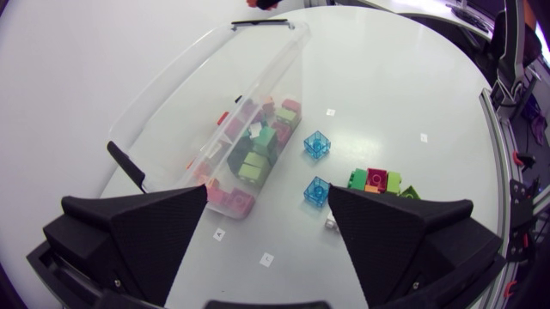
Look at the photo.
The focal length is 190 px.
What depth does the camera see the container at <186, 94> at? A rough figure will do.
12 inches.

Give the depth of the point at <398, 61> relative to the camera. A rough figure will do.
16 inches.

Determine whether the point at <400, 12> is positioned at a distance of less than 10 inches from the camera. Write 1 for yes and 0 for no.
0

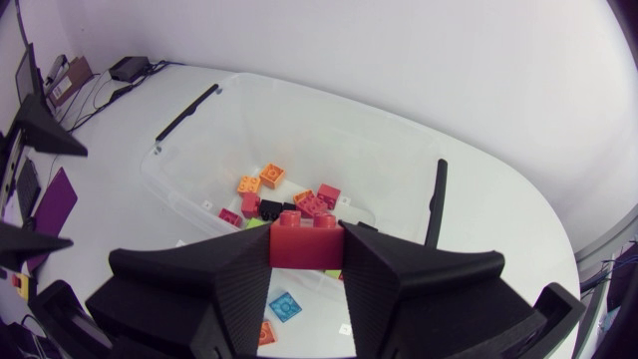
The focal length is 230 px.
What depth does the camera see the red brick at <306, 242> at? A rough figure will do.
4 inches.

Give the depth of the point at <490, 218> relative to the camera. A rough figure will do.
13 inches.

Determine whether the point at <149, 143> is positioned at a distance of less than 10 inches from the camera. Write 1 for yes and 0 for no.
0

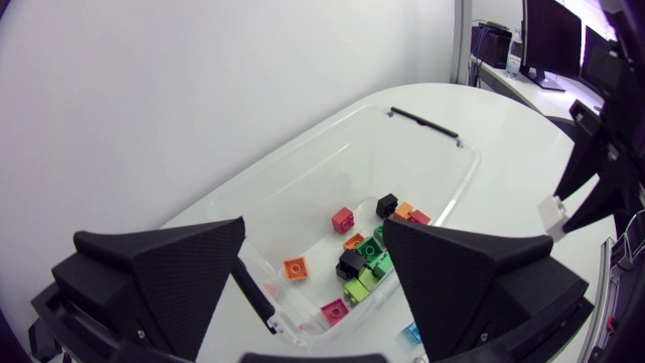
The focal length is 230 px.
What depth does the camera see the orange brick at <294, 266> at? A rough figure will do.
12 inches.

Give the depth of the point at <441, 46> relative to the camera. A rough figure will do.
40 inches.

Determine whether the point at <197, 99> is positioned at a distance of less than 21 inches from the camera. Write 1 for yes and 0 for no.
1

